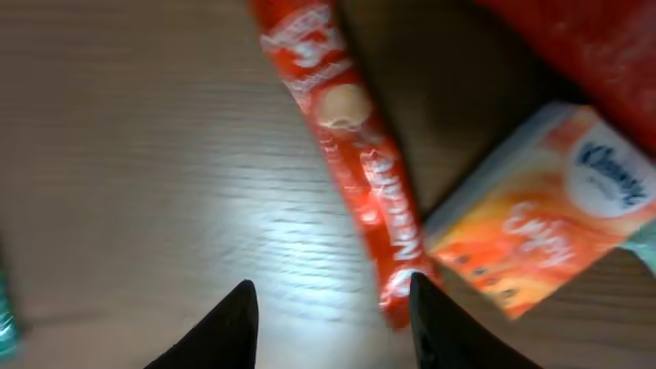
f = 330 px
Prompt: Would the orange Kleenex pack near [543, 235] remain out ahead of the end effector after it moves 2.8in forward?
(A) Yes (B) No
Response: (B)

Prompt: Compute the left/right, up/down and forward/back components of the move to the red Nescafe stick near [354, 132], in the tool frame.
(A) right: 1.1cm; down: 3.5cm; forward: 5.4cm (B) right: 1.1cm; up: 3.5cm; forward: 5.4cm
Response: (B)

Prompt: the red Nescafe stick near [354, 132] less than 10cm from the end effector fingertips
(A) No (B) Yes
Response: (B)

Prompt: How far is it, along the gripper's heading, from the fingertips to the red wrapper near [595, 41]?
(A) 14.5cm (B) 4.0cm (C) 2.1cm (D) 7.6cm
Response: (B)

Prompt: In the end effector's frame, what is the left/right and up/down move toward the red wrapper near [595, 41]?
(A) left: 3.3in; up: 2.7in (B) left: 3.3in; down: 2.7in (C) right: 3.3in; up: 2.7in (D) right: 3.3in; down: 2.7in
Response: (C)

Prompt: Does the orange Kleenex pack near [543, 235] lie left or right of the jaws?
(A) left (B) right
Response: (B)

